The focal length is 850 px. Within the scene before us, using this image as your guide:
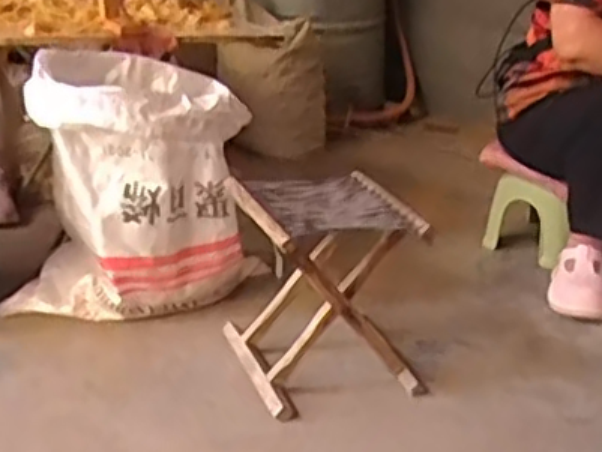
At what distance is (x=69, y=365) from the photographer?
4.805ft

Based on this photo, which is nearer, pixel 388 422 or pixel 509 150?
pixel 388 422

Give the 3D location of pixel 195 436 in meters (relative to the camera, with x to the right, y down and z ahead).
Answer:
(-0.152, 0.313, 1.301)

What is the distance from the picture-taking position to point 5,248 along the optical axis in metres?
2.071

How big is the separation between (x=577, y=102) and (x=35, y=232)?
1.262m

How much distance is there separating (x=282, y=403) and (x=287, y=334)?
0.197 m

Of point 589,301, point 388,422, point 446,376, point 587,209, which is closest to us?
point 388,422

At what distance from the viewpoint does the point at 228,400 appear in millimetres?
1376

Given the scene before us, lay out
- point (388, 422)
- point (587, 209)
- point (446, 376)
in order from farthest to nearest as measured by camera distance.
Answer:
point (587, 209) > point (446, 376) > point (388, 422)

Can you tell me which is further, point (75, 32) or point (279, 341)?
point (75, 32)

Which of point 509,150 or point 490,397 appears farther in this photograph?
point 509,150

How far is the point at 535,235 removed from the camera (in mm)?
1987

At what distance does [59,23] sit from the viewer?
169.6 centimetres

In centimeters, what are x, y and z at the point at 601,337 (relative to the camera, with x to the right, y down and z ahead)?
(58.8, 21.8, 160.4)

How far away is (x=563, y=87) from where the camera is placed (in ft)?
5.746

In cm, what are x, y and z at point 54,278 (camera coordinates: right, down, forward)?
(-44.3, 10.0, 167.5)

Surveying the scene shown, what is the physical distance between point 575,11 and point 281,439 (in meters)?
0.939

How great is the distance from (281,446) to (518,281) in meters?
0.787

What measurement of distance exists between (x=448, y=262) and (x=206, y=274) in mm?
540

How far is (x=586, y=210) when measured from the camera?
1.874m

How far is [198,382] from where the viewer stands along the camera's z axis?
142.5 cm

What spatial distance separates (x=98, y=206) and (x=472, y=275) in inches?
30.89

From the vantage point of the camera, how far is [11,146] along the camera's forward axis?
2139 millimetres
